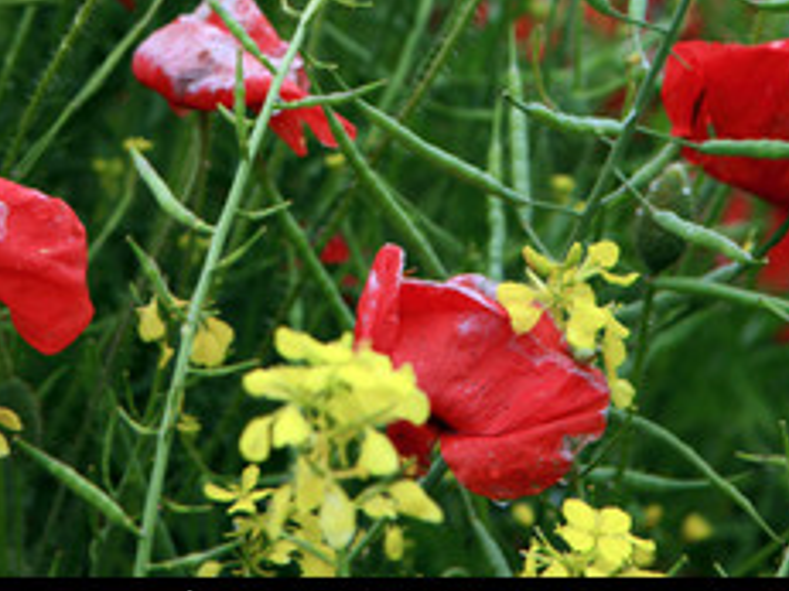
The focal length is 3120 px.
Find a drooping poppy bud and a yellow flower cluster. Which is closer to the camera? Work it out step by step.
Drooping poppy bud: pixel (483, 380), depth ~ 60.8 cm
Yellow flower cluster: pixel (326, 456), depth ~ 53.7 cm
Compare the depths: 53.7 < 60.8
Answer: yellow flower cluster
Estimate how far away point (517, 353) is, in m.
0.609
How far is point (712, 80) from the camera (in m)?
0.654
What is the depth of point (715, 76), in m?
0.653
